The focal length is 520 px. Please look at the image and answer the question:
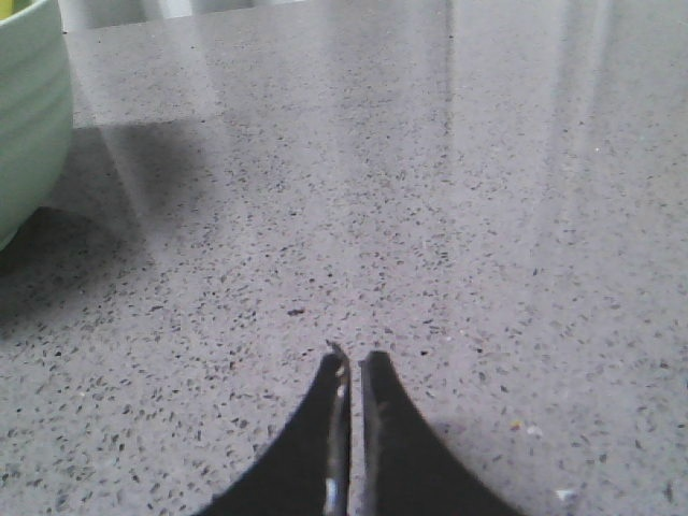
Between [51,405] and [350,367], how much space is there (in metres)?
0.120

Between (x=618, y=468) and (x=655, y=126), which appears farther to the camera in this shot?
(x=655, y=126)

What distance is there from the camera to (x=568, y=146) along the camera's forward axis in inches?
10.55

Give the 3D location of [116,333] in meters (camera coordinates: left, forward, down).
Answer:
(0.084, 0.193, 0.032)

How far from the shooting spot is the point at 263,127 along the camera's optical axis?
0.327m

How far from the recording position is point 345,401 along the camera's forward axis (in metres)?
0.090

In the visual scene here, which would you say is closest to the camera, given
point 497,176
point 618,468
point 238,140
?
point 618,468

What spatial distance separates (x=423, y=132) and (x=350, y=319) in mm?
150

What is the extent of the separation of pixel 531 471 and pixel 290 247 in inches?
5.01

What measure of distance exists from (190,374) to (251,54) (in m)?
0.346

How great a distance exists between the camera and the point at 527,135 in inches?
11.10

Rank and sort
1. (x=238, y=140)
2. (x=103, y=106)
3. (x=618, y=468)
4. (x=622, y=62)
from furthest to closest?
(x=103, y=106) → (x=622, y=62) → (x=238, y=140) → (x=618, y=468)

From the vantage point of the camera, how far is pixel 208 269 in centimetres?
21.8

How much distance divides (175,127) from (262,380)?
0.226 meters

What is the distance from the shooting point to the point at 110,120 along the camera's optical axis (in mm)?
361

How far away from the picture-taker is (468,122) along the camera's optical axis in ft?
0.996

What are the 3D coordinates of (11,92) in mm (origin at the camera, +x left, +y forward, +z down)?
(115, 182, -53)

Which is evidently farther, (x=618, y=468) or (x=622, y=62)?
(x=622, y=62)

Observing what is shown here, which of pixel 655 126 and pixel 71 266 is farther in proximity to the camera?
pixel 655 126

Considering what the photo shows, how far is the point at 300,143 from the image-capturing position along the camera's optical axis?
0.305m

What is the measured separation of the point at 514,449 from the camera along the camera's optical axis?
14.2 cm

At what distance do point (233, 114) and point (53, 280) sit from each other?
0.554ft

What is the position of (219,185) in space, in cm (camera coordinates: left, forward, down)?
(6.7, 27.4, -3.2)
